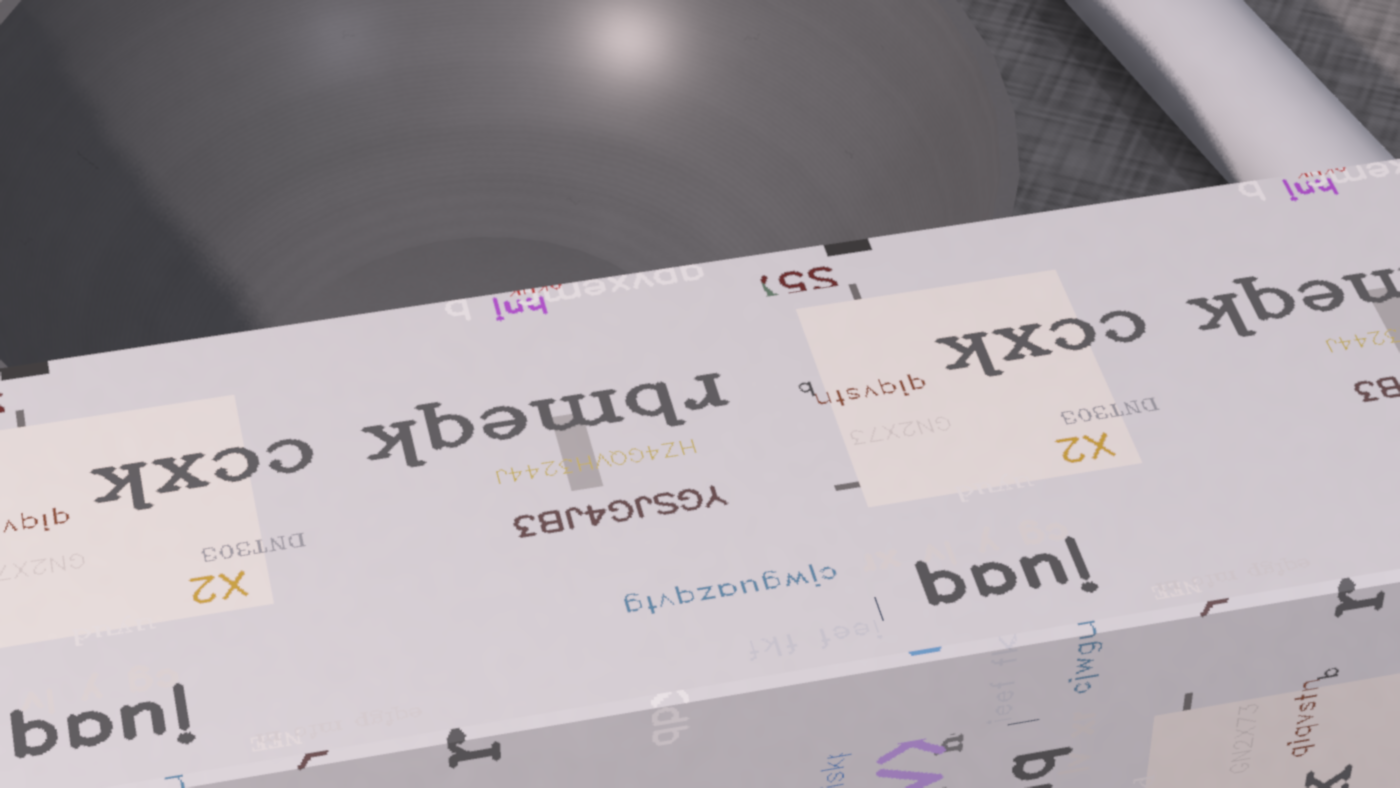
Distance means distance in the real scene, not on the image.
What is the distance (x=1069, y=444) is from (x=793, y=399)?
0.03 meters

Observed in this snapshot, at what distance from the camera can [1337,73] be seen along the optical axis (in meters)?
0.69

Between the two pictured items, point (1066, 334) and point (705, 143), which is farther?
point (705, 143)

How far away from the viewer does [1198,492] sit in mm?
321

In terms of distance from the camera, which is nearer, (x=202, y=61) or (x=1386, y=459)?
(x=1386, y=459)

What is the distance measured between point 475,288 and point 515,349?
30.5cm

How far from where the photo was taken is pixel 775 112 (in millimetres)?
642

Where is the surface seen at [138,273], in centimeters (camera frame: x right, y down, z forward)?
(-9.8, -2.1, 62.4)

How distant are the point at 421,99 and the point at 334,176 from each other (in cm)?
2.2

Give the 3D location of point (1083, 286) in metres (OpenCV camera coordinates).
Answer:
(0.036, -0.010, 0.341)

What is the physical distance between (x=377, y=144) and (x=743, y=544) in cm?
34.9

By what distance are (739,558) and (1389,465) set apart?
60 millimetres

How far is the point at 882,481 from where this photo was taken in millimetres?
322

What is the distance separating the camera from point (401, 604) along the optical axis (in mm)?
311

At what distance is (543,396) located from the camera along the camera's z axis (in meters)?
0.33

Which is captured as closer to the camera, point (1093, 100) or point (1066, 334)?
point (1066, 334)

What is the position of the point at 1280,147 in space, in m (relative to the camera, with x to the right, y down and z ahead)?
(0.103, -0.044, 0.637)

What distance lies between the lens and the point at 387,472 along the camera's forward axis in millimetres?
323

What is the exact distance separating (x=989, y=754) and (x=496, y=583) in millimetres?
46

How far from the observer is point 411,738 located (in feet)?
0.98

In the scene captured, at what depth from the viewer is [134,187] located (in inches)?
24.82
